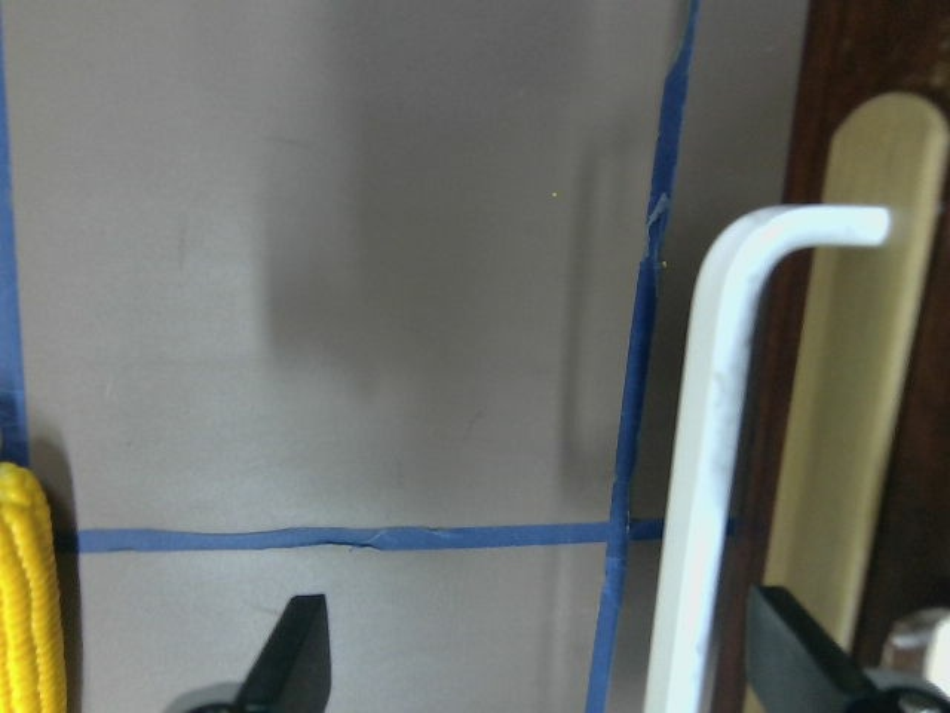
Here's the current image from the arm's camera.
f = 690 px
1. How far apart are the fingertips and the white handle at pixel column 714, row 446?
0.057 metres
